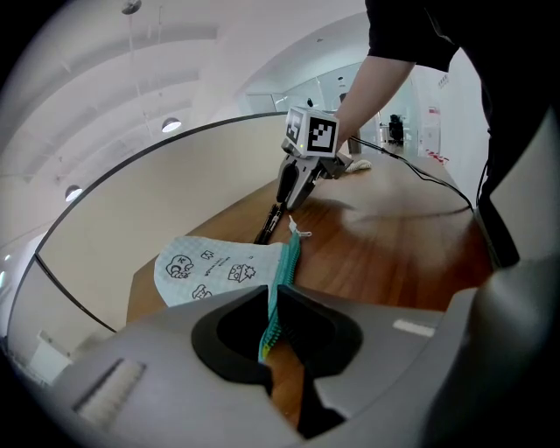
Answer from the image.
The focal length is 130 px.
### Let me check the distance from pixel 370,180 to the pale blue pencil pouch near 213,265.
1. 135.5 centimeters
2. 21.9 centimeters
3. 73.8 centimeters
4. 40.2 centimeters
4. 40.2 centimeters

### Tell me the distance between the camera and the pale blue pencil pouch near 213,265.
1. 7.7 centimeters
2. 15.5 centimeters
2. 15.5 centimeters

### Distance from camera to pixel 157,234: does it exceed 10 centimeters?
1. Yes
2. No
1. Yes

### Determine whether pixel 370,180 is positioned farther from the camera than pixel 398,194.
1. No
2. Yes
2. Yes

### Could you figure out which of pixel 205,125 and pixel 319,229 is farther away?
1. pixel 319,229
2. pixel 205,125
2. pixel 205,125

